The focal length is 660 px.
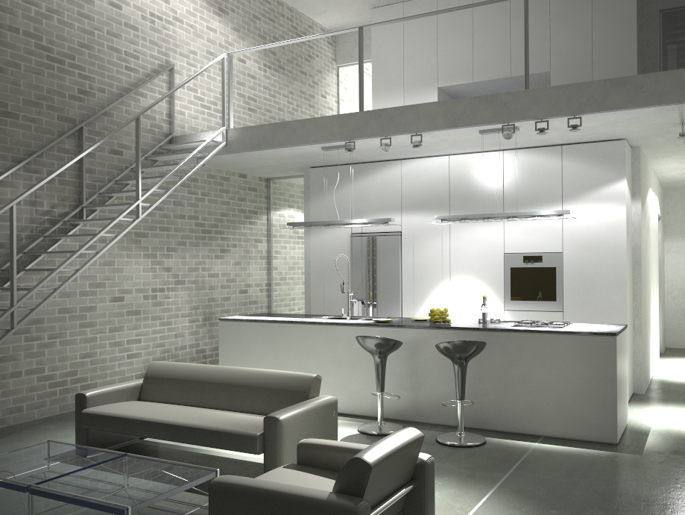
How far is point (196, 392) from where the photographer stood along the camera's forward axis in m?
5.73

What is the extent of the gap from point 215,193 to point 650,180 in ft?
20.3

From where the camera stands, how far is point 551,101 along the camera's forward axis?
637 cm

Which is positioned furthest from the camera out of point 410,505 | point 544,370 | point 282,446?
point 544,370

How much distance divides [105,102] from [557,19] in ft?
21.6

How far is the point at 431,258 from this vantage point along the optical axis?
8556 millimetres

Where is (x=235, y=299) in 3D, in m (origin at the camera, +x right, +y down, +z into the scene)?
(-1.59, 0.63, 9.88)

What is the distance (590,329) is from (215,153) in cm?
477

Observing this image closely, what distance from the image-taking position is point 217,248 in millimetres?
9519

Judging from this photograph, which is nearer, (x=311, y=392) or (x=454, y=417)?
(x=311, y=392)

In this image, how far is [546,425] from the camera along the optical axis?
597 centimetres

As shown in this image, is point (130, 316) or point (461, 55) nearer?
point (130, 316)

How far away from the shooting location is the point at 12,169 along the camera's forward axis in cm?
669

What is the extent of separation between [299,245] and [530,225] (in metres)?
3.79

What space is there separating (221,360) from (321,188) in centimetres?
292

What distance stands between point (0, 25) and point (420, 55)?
21.1 ft

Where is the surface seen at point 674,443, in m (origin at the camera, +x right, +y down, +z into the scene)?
(2.91, 1.63, 5.73)

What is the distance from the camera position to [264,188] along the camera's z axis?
34.6ft

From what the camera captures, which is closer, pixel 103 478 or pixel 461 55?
pixel 103 478

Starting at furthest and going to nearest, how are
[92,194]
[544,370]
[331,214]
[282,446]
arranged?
[331,214]
[92,194]
[544,370]
[282,446]

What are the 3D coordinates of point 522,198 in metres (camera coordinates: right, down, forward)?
(2.18, -0.71, 7.99)

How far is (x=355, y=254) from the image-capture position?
9053mm

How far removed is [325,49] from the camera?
40.3 ft
